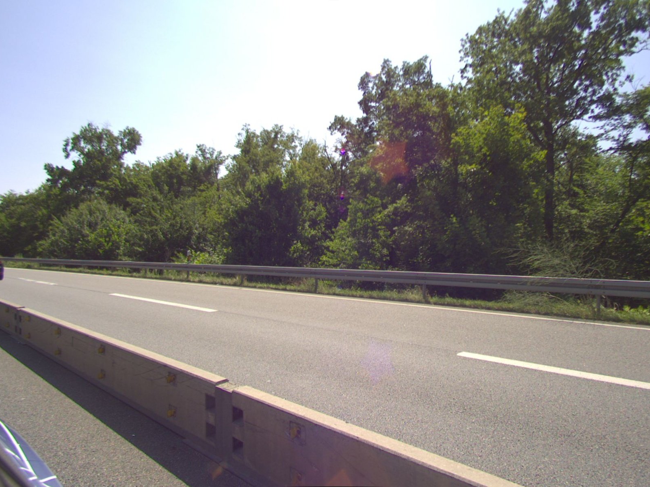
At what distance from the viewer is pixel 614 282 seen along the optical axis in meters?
7.83

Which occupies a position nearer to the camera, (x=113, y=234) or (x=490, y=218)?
(x=490, y=218)

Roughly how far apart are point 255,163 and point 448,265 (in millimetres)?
27879

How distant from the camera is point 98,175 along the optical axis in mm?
54997

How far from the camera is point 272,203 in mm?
20180

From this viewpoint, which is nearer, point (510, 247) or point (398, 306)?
point (398, 306)

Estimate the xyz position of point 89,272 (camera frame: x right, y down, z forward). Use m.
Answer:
(-15.12, 1.79, 26.52)

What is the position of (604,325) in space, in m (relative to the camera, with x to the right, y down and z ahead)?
(5.09, 1.45, 7.24)

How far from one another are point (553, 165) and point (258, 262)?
17.6 meters

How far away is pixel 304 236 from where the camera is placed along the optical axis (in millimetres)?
20619

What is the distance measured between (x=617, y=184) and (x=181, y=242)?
27462 millimetres

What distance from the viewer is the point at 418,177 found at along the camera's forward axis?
17516 millimetres

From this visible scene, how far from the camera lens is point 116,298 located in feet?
41.7

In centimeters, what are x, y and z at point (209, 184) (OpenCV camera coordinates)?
(-1132, -561, 4004)

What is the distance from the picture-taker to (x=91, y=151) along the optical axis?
55402 millimetres

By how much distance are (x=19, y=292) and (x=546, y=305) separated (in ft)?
56.1

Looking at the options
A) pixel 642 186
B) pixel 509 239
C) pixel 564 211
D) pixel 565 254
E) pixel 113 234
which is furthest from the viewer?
pixel 113 234

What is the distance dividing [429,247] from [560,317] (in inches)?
279

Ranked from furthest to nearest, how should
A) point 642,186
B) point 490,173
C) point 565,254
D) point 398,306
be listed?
point 642,186
point 490,173
point 398,306
point 565,254

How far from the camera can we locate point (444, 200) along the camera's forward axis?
55.6 feet

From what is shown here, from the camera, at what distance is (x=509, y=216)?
14.4 metres

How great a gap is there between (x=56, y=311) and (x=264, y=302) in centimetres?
496

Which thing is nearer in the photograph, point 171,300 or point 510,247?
point 171,300
